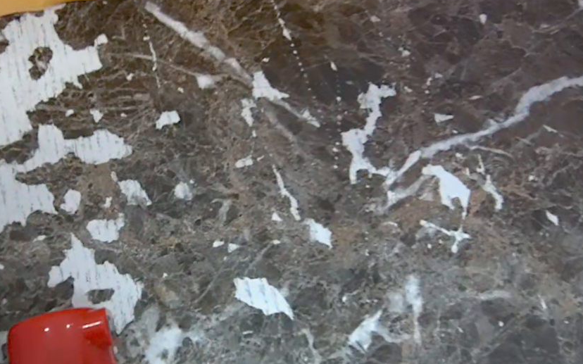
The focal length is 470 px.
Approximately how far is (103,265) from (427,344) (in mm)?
145

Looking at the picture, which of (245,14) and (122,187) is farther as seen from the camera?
(245,14)

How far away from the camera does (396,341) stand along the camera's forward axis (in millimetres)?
219

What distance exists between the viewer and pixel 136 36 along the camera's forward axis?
0.682 ft

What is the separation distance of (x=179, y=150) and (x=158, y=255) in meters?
0.04

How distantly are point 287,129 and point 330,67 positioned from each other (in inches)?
1.49

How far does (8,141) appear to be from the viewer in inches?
6.78

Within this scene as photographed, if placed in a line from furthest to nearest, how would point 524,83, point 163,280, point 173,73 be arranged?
point 524,83
point 173,73
point 163,280

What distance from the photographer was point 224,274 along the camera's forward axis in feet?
0.64

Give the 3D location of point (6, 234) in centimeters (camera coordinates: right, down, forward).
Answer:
(-10.9, 1.8, 16.2)

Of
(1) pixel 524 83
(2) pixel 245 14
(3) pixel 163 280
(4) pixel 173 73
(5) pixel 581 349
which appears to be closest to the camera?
(3) pixel 163 280

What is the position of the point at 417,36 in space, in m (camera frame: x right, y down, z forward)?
(0.056, -0.065, 0.270)

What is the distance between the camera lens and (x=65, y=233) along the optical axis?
0.17 meters

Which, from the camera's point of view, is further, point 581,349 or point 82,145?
point 581,349

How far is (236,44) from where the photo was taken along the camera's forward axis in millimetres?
227

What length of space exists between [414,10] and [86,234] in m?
0.19

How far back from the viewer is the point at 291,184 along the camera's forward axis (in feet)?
0.72

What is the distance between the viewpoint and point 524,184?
0.27 meters

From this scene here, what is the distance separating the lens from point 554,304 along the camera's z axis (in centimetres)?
25.9

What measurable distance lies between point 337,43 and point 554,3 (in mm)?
131

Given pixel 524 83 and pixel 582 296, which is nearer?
pixel 582 296

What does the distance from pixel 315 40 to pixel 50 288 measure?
0.531ft

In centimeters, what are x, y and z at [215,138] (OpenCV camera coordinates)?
(-3.4, -1.8, 21.0)
